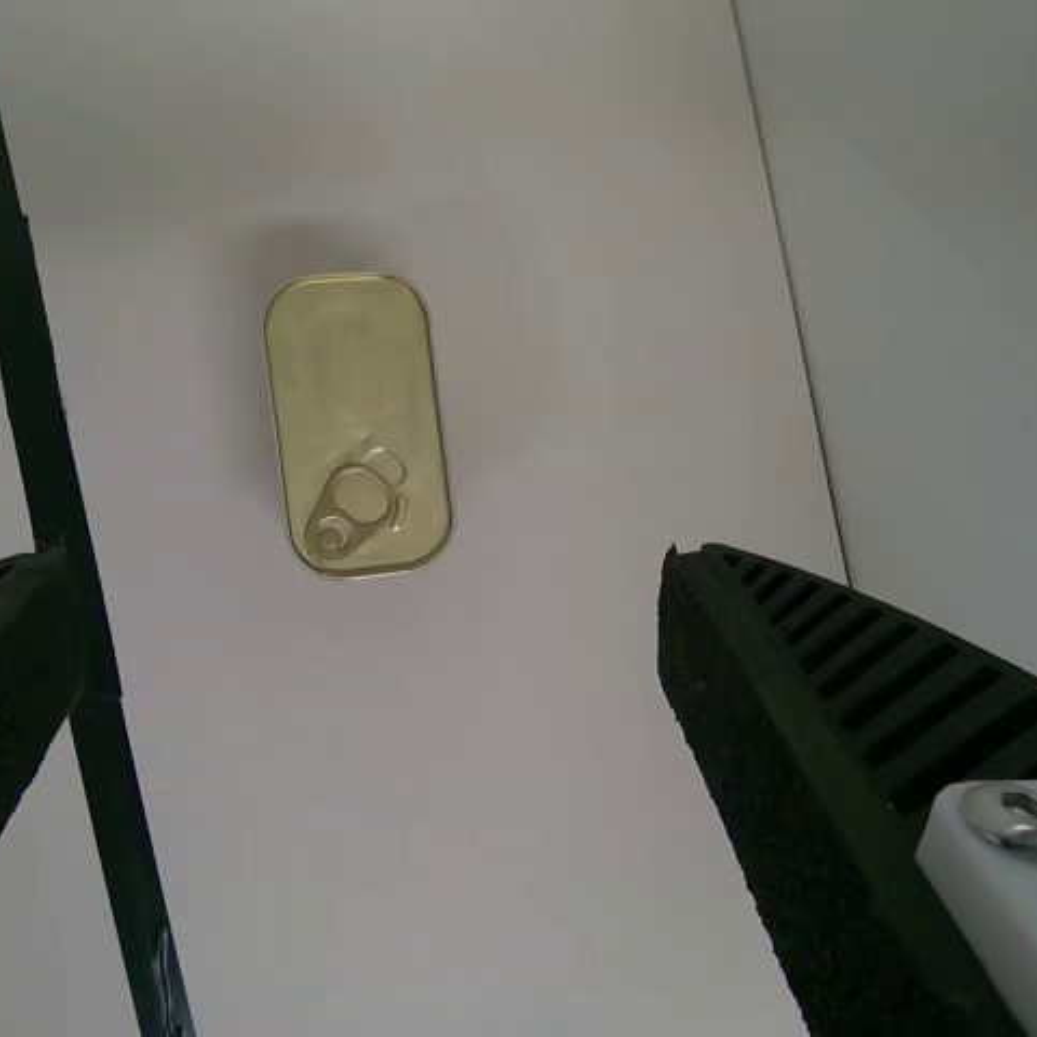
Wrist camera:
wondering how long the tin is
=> That's around 100 millimeters.
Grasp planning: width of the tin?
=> Around 54 millimeters, I'd say.
